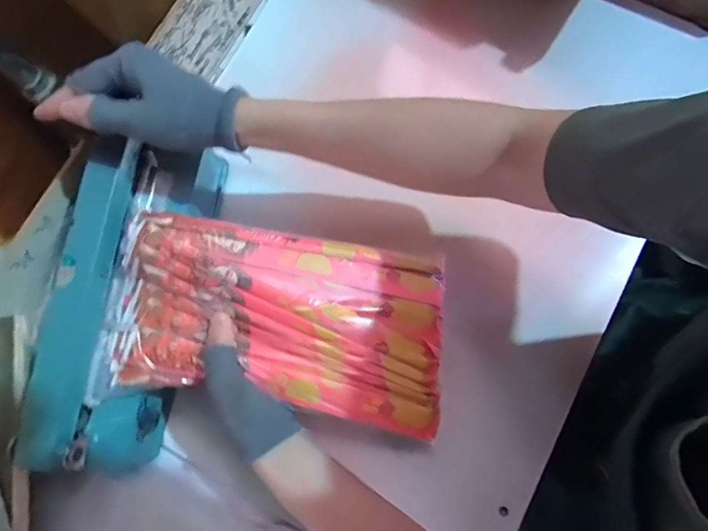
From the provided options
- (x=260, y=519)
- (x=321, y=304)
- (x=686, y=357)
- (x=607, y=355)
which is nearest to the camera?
(x=686, y=357)

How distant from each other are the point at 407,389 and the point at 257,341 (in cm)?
13.5

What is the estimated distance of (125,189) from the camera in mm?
341

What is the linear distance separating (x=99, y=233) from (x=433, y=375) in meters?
0.297

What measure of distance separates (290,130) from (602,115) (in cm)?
21.0

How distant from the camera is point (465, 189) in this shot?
1.067 ft

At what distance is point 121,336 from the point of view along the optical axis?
0.339m

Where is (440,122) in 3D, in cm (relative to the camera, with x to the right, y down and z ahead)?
(6.3, -10.4, 30.3)

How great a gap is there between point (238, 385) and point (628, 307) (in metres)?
0.435

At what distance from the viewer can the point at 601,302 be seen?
404mm

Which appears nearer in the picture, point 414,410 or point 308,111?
point 308,111

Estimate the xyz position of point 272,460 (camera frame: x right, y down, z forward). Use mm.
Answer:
(-65, 156, 332)

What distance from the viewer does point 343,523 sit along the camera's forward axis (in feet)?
1.083

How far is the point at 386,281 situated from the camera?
371mm

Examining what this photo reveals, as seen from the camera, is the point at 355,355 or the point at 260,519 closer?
the point at 355,355

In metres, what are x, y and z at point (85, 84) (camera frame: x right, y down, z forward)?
(-0.188, -0.127, 0.293)

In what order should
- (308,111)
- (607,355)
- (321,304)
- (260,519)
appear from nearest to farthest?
(308,111)
(321,304)
(260,519)
(607,355)

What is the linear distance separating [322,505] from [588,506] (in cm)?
27.9

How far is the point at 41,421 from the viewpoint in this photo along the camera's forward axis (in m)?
0.306

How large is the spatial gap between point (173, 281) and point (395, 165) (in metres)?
0.196

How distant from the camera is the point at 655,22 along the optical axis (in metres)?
0.467

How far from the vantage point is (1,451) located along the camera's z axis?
1.017 feet

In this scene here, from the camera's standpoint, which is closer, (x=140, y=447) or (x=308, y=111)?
(x=308, y=111)
